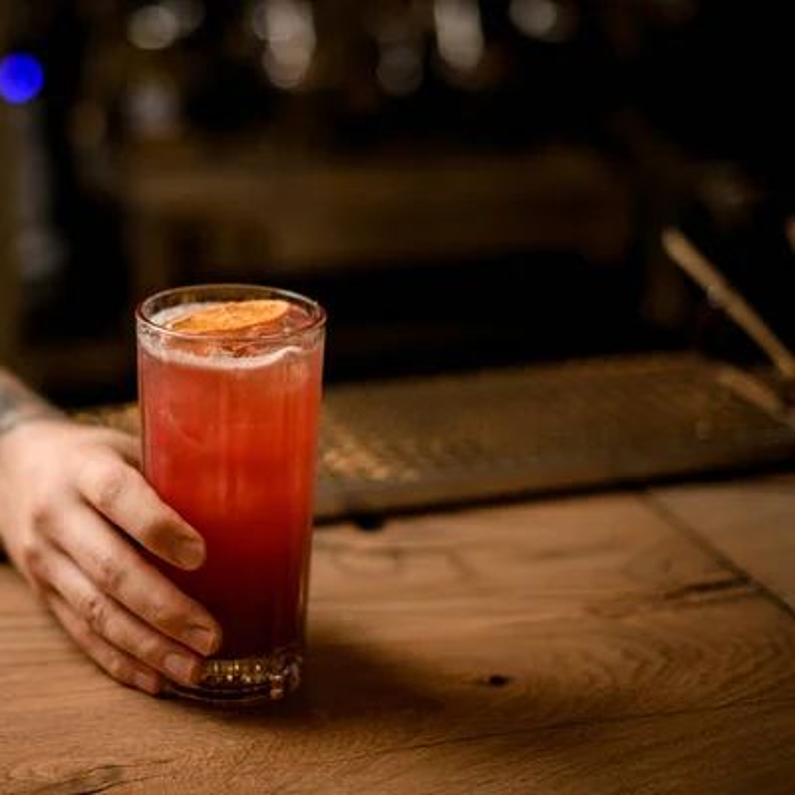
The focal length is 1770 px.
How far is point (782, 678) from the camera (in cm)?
68.4
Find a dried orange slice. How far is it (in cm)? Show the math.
Location: (229, 317)
Opposite edges: (165, 326), (289, 307)
Apparent size = sqrt((289 - 165)**2 + (326 - 307)**2) = 125 px
Real size ~ 4.7 cm
Distance = focal length * real size / apparent size = 1770 * 4.7 / 125 = 66.6 cm
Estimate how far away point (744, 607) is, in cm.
73.5
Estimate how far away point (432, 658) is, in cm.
69.5
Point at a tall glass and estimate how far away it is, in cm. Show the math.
Location: (237, 472)
Opposite edges: (217, 285), (261, 698)
Apparent size = sqrt((261 - 217)**2 + (698 - 285)**2) = 415 px
Real size ~ 15.4 cm
Distance = focal length * real size / apparent size = 1770 * 15.4 / 415 = 65.7 cm
